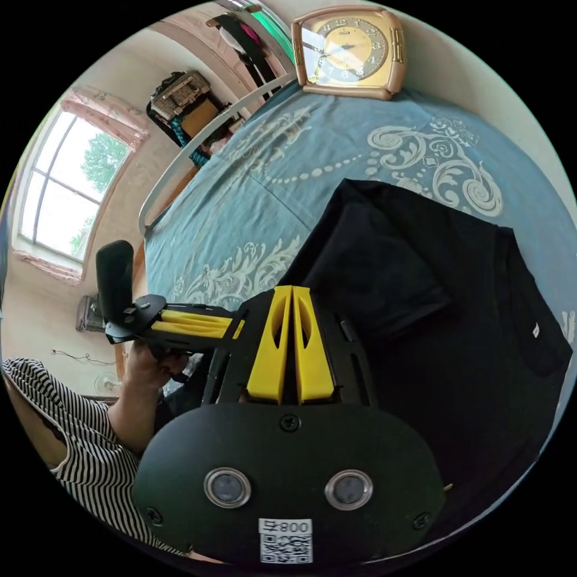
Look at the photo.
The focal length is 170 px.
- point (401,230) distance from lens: 0.170m
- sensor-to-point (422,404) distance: 0.124m
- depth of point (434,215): 0.153m
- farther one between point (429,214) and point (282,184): point (282,184)
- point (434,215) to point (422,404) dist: 0.224m
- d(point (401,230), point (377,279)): 0.071m
